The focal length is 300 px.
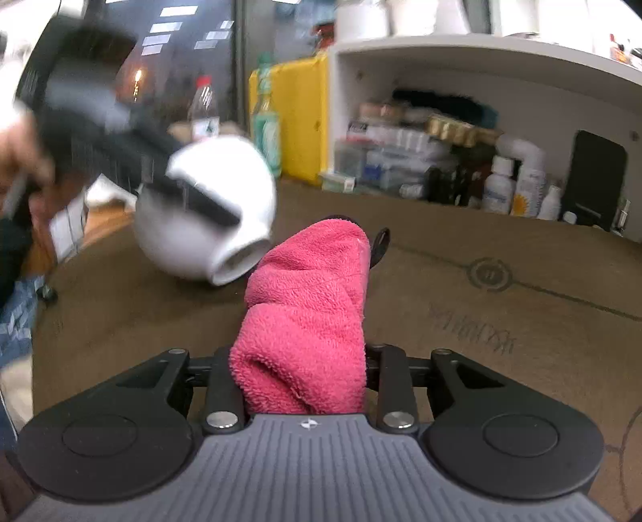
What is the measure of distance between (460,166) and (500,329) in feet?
0.88

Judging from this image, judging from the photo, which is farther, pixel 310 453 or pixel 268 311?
pixel 268 311

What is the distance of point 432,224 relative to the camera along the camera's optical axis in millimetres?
302

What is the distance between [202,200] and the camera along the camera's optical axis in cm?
16.9

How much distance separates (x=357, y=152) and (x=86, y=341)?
0.41m

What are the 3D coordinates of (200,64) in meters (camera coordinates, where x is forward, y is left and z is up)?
(0.798, 0.376, 0.673)

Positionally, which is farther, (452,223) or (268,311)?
(452,223)

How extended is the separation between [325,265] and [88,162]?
13.7 cm

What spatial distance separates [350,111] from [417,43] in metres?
0.18

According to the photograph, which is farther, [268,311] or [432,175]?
[432,175]

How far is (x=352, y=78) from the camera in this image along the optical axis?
405mm

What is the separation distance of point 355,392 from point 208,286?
19.0 centimetres

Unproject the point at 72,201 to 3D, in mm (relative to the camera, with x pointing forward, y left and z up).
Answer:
(166, 177, 45)

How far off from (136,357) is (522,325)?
28.0 centimetres

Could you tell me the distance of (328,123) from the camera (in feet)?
1.42

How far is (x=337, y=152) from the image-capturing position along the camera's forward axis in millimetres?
446

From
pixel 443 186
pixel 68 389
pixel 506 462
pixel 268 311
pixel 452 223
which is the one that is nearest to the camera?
pixel 506 462

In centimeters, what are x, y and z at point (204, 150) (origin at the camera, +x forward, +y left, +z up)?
(18.6, 7.3, 7.7)

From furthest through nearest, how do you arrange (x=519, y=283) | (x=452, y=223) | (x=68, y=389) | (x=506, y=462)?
(x=452, y=223) > (x=519, y=283) > (x=68, y=389) > (x=506, y=462)

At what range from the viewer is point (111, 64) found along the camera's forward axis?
0.14 m

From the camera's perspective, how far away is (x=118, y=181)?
131 mm

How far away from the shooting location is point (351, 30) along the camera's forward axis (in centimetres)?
34.5

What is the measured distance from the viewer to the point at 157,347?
18.3 cm
